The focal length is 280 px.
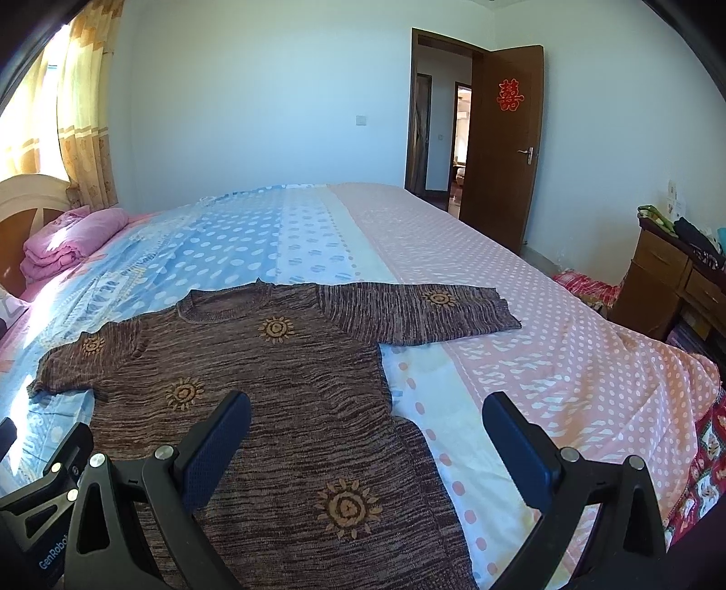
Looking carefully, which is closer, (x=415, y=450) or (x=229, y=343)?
(x=415, y=450)

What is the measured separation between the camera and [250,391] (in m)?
0.279

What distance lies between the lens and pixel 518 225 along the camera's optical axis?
6.996ft

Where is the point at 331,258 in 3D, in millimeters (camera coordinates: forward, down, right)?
(572, -112, -70)

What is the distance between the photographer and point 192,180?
5.942 feet

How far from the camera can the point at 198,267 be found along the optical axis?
0.554m

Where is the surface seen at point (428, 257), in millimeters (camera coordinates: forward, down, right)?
(594, -122, 139)

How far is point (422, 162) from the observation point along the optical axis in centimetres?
368.5

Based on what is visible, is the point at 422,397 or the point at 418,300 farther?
the point at 418,300

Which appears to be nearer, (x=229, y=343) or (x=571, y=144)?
(x=229, y=343)

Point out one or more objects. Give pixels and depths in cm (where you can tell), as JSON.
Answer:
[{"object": "open brown wooden door", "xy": [504, 145], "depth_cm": 198.2}, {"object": "brown wooden drawer cabinet", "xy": [672, 272]}]

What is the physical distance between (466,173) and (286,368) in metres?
3.052

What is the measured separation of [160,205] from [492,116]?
314.6cm

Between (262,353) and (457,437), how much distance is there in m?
0.245

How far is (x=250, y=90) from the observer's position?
155.4 cm

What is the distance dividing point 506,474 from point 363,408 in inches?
6.28

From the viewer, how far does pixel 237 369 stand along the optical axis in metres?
0.304

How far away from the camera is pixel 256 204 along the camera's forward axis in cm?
103.0
